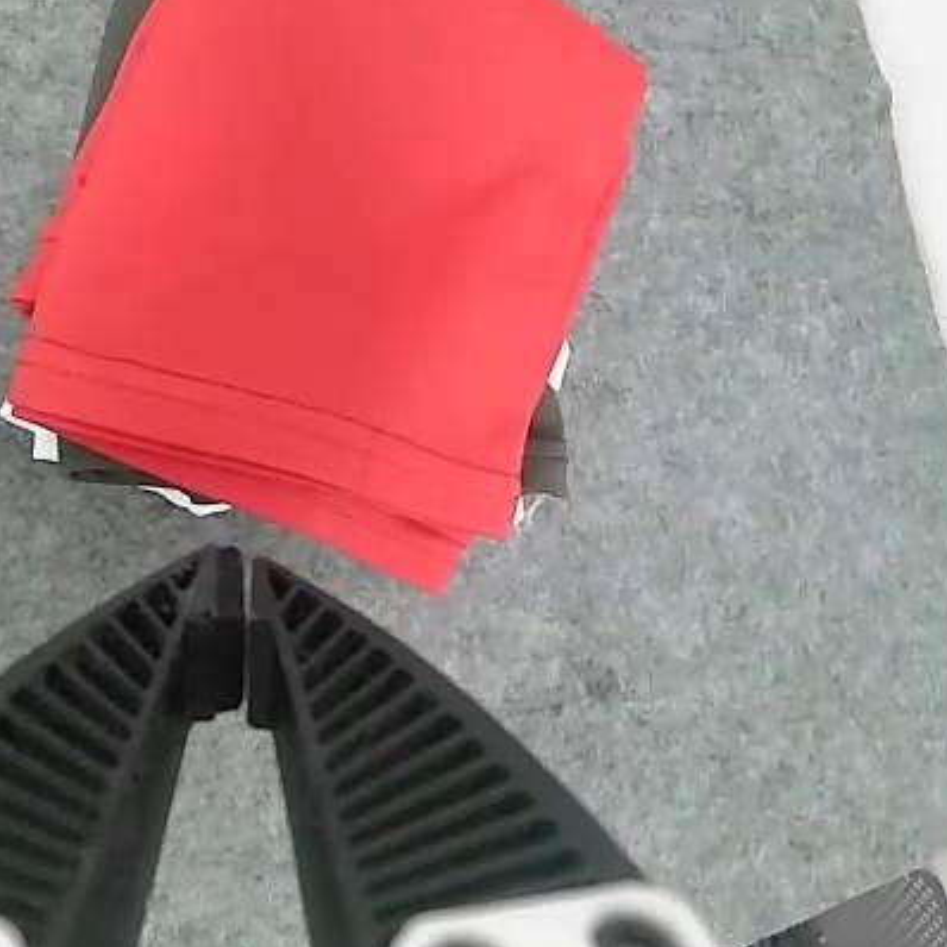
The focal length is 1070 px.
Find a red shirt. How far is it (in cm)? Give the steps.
Position in the image: (331, 193)
Edges: (90, 123), (586, 283)
Size in the image = sqrt((586 - 90)**2 + (283 - 123)**2) = 521 px
Real size ~ 15.0 cm
Depth = focal length * real size / size in the image = 1070 * 15.0 / 521 = 30.8 cm
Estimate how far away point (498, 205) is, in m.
0.30
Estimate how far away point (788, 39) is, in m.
0.43
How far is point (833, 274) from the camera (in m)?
0.43
